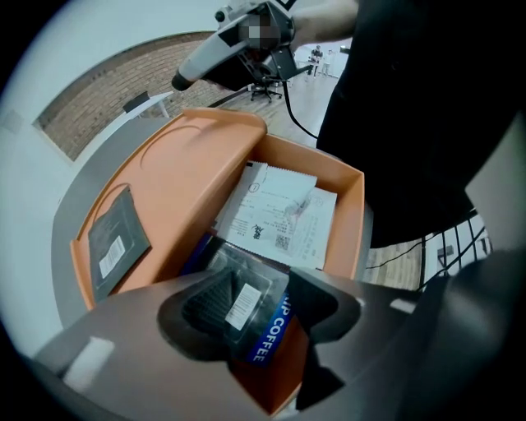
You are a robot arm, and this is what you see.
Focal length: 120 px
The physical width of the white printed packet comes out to 12 cm.
